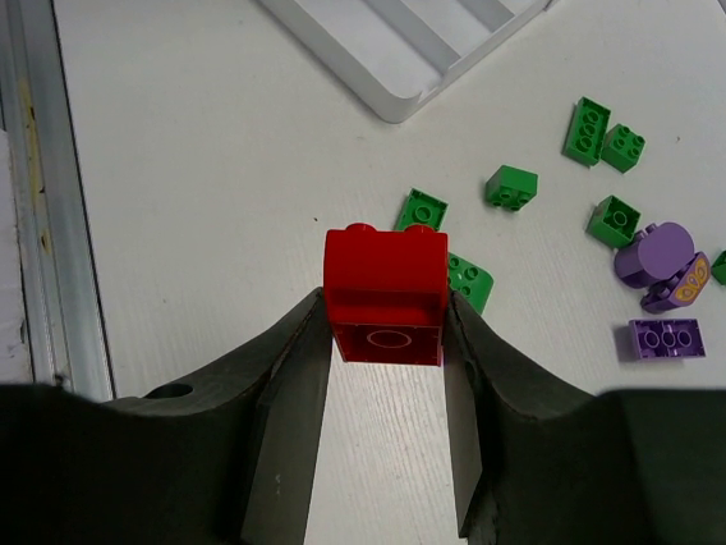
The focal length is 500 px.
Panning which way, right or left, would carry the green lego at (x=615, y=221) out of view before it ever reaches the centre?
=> left
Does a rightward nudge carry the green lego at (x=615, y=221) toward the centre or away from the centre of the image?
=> away from the centre
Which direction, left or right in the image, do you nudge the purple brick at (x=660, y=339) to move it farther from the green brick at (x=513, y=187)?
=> right
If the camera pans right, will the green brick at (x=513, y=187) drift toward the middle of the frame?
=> yes
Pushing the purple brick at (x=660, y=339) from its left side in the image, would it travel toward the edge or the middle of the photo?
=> the edge
